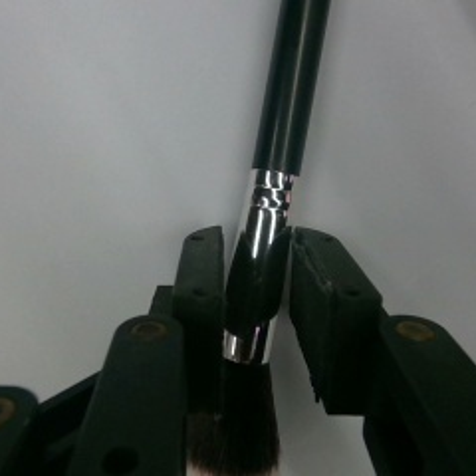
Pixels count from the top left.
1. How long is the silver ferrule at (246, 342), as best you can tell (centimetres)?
3.9 cm
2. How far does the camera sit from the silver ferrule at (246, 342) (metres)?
0.089 m
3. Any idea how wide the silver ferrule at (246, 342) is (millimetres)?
11 mm
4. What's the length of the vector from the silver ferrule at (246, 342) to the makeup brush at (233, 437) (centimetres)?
1.9 cm
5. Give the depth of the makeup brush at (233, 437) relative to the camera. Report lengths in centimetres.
8.5 cm
